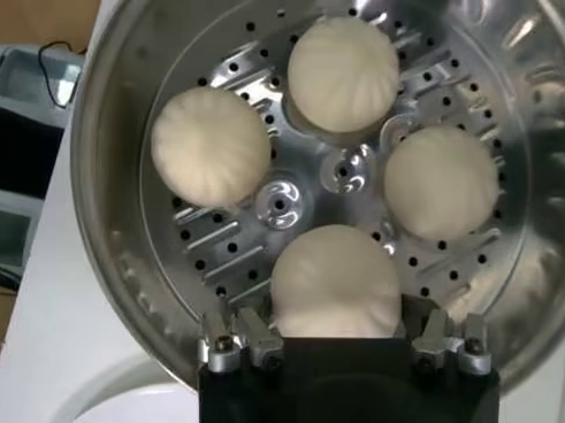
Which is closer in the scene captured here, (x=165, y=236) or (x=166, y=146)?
(x=166, y=146)

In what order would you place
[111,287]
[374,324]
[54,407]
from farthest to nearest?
[54,407] → [374,324] → [111,287]

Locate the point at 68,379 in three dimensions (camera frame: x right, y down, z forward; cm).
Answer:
(-21.8, 17.2, 40.7)

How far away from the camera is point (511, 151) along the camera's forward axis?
0.260m

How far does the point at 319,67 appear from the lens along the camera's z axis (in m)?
0.237

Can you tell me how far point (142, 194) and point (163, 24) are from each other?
10.5cm

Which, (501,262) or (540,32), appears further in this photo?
(501,262)

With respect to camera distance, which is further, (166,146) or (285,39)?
(285,39)

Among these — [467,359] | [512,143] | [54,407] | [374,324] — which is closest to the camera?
[467,359]

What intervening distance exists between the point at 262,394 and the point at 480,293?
198 mm

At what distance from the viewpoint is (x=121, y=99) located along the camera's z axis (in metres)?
0.226

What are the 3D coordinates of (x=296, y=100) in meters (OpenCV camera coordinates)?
(0.010, -0.074, 0.256)

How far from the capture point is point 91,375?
407 millimetres

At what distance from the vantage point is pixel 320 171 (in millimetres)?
273

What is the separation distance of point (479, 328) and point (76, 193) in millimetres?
200

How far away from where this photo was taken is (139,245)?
24.7 centimetres

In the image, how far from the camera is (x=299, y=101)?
25.2cm

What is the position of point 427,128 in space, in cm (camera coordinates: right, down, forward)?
(9.8, -5.6, 24.9)

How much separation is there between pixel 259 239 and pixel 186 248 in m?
0.049

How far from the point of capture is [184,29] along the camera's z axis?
252 millimetres

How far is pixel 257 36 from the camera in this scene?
0.275m

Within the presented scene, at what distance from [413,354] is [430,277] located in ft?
0.425

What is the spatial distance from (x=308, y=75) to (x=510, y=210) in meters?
0.172
